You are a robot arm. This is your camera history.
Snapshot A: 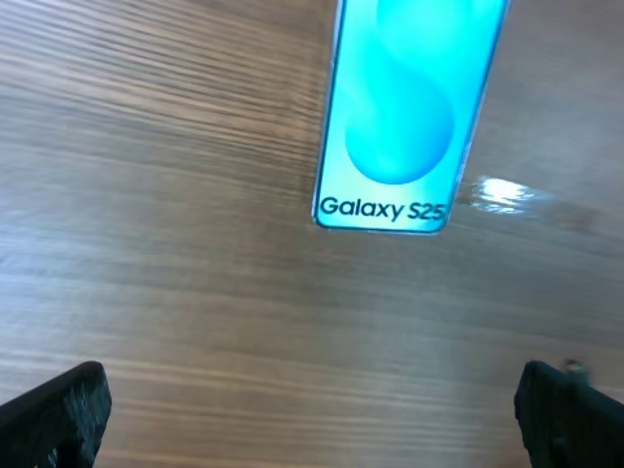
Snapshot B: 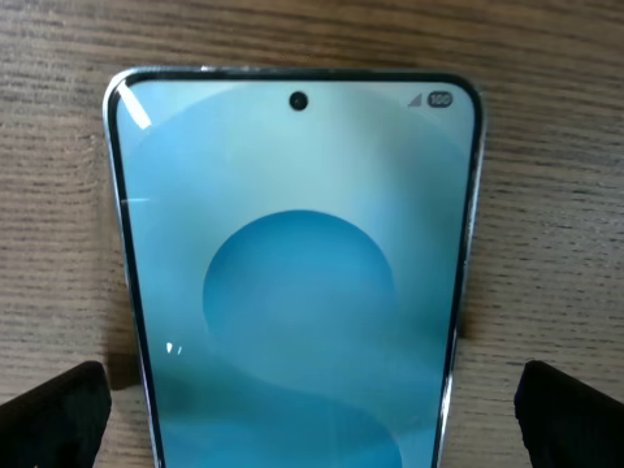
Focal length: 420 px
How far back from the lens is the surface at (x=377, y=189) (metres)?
about 0.086m
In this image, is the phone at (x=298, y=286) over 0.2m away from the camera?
no
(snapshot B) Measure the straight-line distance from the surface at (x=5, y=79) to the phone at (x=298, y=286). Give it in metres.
about 0.069m
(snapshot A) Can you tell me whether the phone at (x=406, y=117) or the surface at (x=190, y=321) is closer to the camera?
the phone at (x=406, y=117)
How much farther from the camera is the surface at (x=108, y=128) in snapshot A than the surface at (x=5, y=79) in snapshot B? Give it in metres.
0.100m
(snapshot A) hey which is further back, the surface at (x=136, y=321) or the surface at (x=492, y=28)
the surface at (x=136, y=321)
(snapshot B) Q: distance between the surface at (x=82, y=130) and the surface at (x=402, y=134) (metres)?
about 0.063m
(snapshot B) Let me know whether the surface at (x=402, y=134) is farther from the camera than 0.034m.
yes
